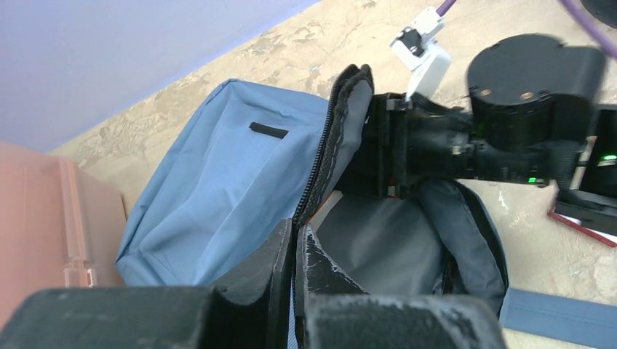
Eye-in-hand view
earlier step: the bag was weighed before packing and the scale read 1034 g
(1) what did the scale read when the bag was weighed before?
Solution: 1034 g
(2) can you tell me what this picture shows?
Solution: a black robot arm is reaching toward an open blue and dark grey fabric bag on a beige speckled surface.
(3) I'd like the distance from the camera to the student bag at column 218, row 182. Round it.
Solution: about 0.39 meters
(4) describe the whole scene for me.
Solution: a blue and dark grey fabric bag with a black zipper lies open on a beige speckled surface. a black robot arm with a white part and a purple cable comes in from the right, and dark gripper fingers show at the bottom. there's something pinkish on the left and a plain bluish area in the top left corner.
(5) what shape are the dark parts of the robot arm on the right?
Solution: rounded, like cylinders
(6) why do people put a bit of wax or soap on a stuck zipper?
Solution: it cuts down the friction so the zipper slides more easily.
